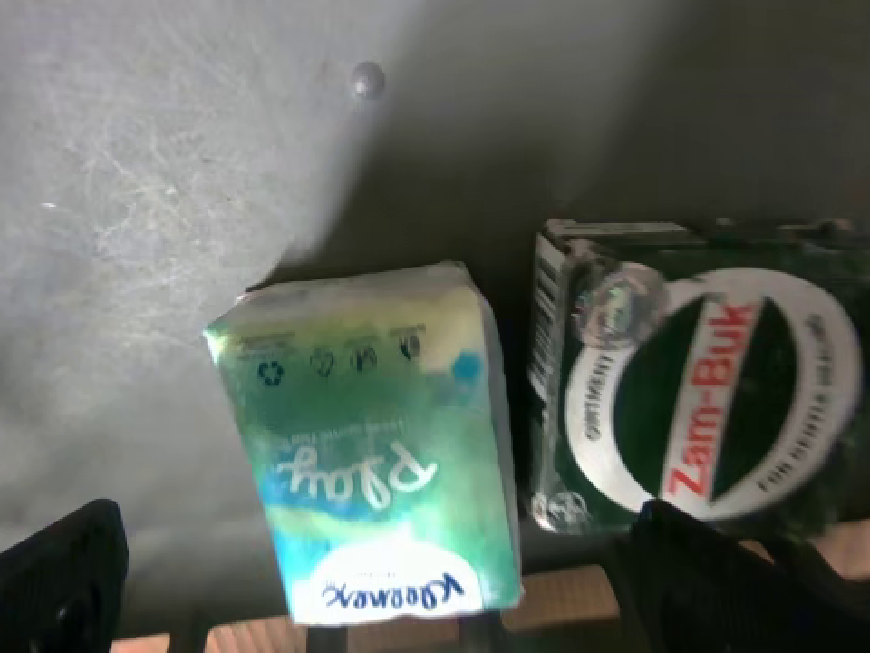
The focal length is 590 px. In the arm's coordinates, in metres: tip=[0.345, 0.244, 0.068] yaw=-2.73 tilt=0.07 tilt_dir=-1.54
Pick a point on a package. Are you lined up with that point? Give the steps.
Package: at (357, 360)
Where the gripper would land: (364, 475)
Gap right in the image ≈ -0.001 m
Gap up in the image ≈ 0.022 m
Image right, in the arm's axes = (cos(yaw), sin(yaw)) = (cos(-2.73), sin(-2.73)) = (-0.916, -0.400)
Image up, in the arm's axes = (-sin(yaw), cos(yaw)) = (0.400, -0.916)
Move = gap right × image right + gap up × image up = -0.001 × (-0.916, -0.400) + 0.022 × (0.400, -0.916) = (0.010, -0.020) m
New position = tip + move = (0.345, 0.244) + (0.010, -0.020) = (0.355, 0.224) m
Length of the move = √(0.010² + (-0.020)²) = 0.022 m
Lined up (within 0.02 m)? 0.022 ≥ 0.02, so no
